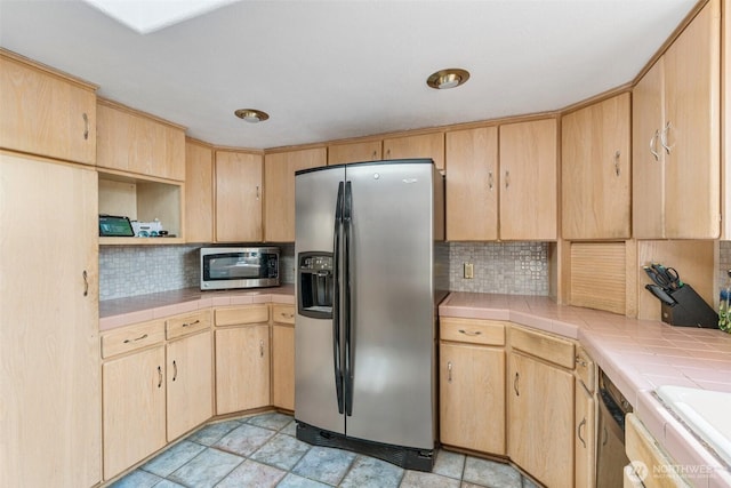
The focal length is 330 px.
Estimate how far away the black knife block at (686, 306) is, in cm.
147.9
